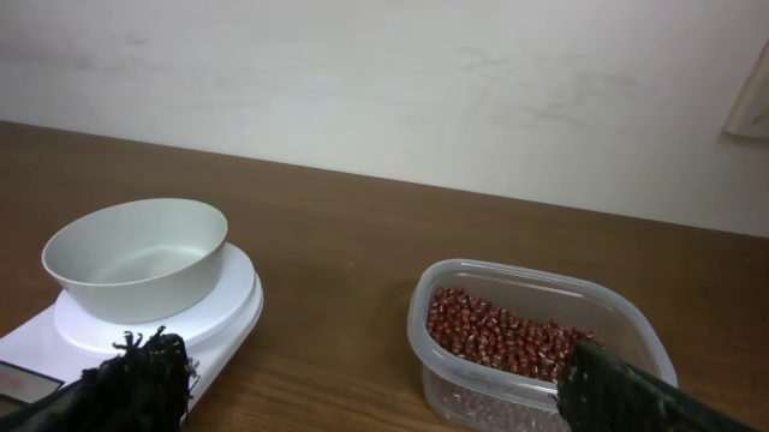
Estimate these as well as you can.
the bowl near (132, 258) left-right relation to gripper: Left.
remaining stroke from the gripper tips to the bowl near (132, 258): 21 centimeters.
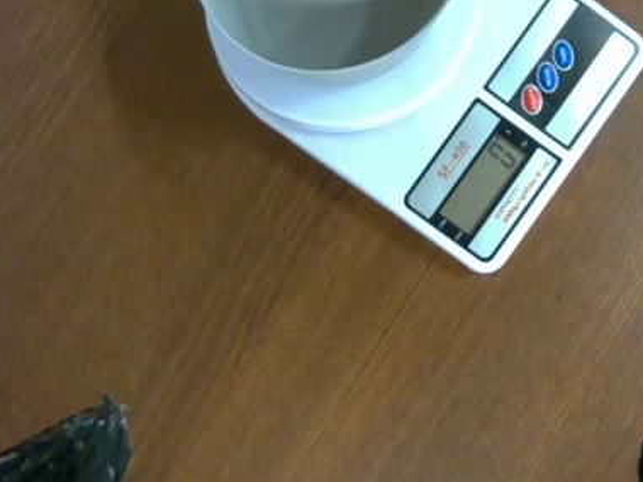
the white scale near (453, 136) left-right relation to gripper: Right.
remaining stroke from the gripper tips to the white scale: 21 centimeters.
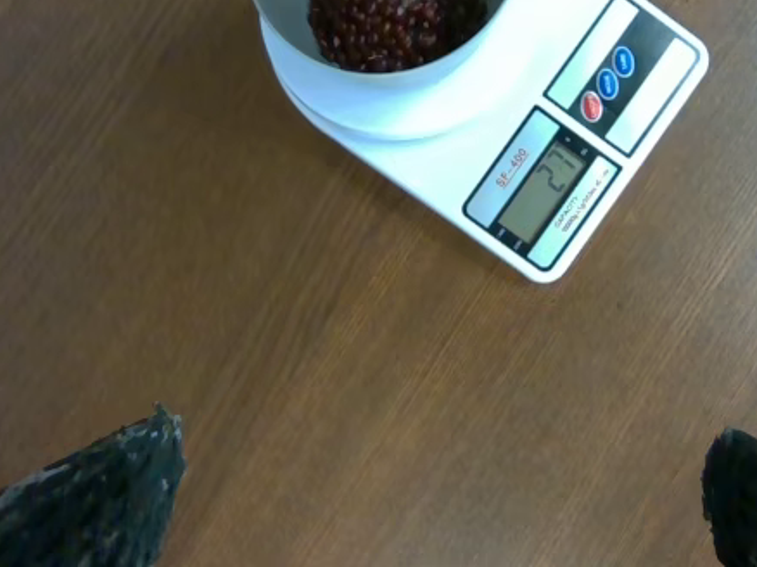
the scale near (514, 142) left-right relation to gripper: Right.
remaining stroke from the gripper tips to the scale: 21 centimeters.
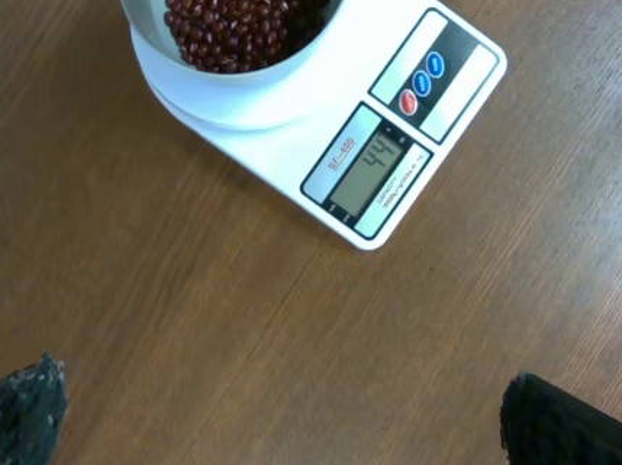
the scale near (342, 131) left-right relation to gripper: Right.
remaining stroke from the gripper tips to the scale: 21 centimeters.
